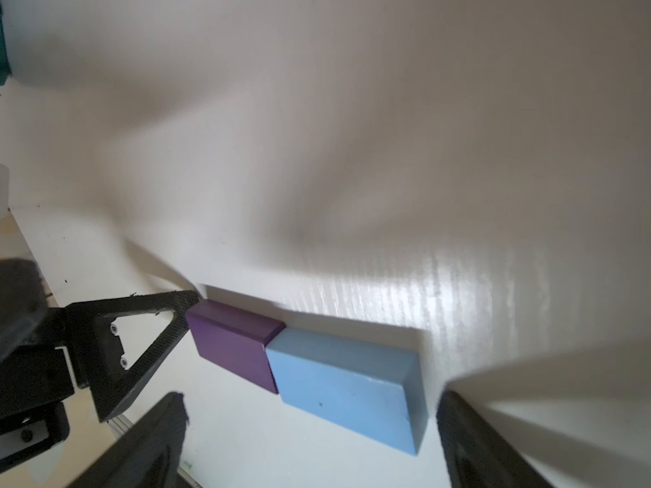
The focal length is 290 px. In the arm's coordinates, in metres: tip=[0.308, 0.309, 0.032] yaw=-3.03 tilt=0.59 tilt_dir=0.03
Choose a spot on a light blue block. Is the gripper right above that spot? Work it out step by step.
Light blue block: pixel (346, 396)
Spot straight below the gripper: (324, 390)
Error right in the picture: about 0.009 m
Error up in the picture: about 0.002 m
Picture right, in the arm's axes = (cos(yaw), sin(yaw)) = (cos(-3.03), sin(-3.03)) = (-0.994, -0.111)
Picture up, in the arm's axes = (-sin(yaw), cos(yaw)) = (0.111, -0.994)
Move = error right * picture right + error up * picture up = 0.009 * (-0.994, -0.111) + 0.002 * (0.111, -0.994) = (-0.009, -0.003) m
Target = tip + move = (0.308, 0.309) + (-0.009, -0.003) = (0.299, 0.306) m
Length of the move = sqrt((-0.009)^2 + (-0.003)^2) = 0.009 m
Lined up (within 0.02 m)? 0.009 < 0.02, so yes
